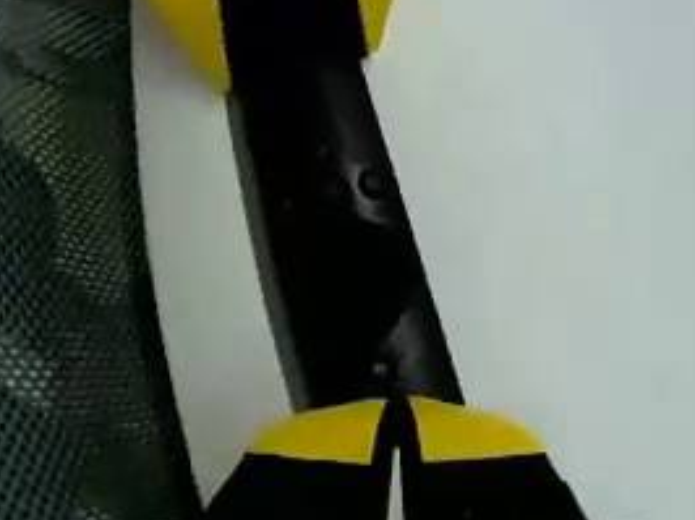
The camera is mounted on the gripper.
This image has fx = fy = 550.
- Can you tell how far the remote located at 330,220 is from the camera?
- Approximately 151mm.
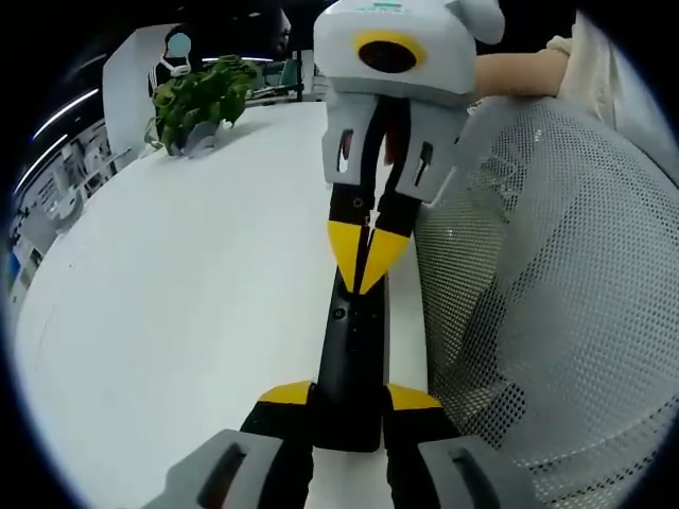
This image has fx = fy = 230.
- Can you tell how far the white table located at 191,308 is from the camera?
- Approximately 153mm.
